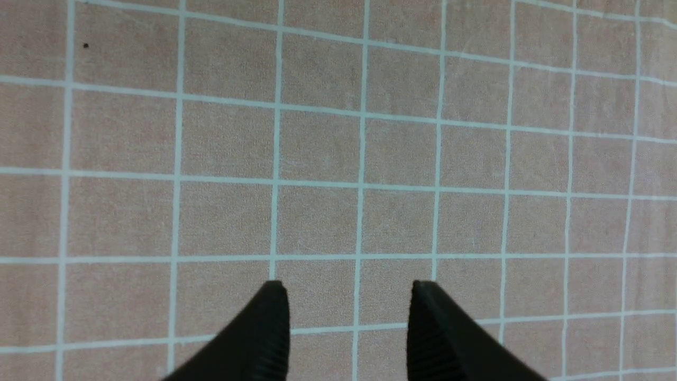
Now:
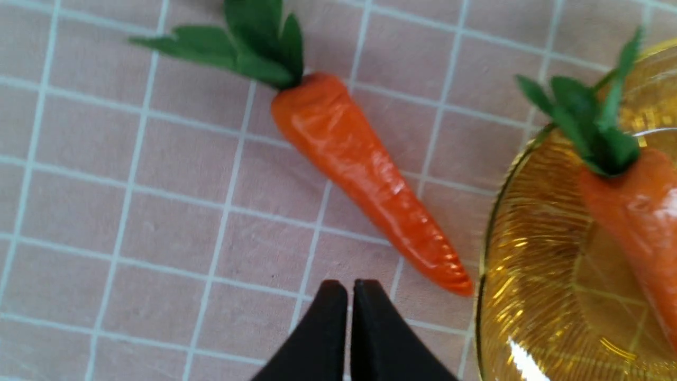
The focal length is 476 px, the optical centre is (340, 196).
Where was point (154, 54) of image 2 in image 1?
out of view
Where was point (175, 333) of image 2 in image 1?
out of view
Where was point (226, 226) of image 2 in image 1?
out of view
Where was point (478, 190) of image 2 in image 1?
out of view
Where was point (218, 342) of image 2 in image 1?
out of view
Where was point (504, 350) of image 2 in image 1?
out of view
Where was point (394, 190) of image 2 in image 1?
out of view
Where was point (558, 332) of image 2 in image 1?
out of view
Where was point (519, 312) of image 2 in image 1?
out of view
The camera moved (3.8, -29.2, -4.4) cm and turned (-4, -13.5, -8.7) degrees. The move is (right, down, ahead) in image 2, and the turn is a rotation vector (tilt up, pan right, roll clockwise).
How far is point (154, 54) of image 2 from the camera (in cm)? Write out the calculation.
Match in image 1: out of view, so can't triangulate
Depth by eye ≈ 25.4 cm
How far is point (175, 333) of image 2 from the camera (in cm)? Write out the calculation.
Match in image 1: out of view, so can't triangulate
Depth by eye ≈ 26.4 cm
